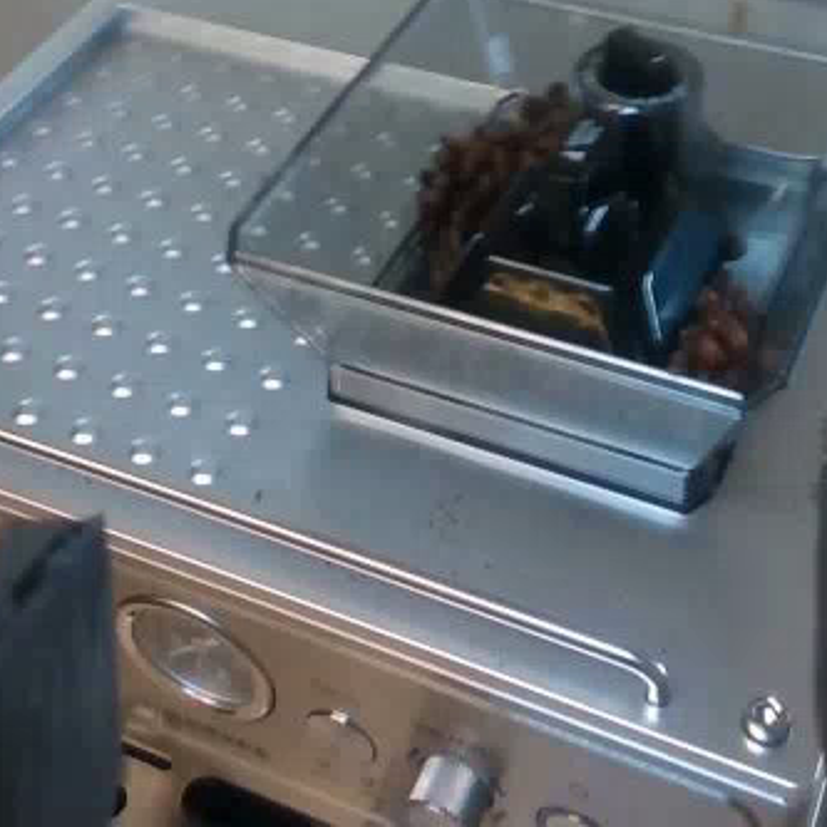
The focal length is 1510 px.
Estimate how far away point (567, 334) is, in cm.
38.5
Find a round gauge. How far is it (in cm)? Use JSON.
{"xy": [170, 639], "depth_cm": 39.0}
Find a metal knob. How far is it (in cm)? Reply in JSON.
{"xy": [445, 788], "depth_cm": 36.1}
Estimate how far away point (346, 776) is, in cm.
39.2
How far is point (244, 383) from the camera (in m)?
0.408
